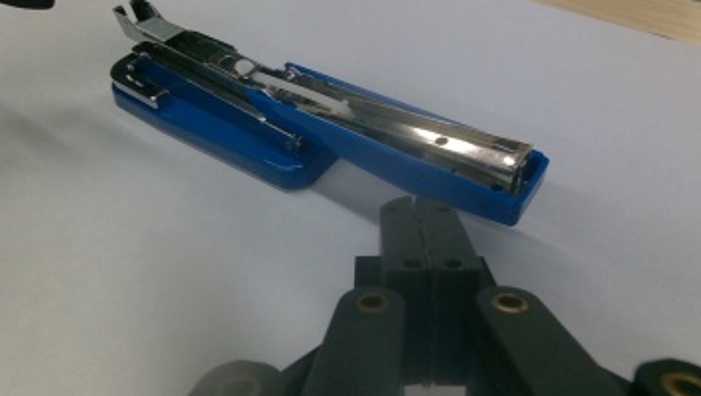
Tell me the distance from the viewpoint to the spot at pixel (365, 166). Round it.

15 centimetres

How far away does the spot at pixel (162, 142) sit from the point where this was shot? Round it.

21 centimetres

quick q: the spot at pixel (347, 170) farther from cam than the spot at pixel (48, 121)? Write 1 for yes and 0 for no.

0

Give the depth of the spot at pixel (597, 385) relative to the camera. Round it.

5 centimetres

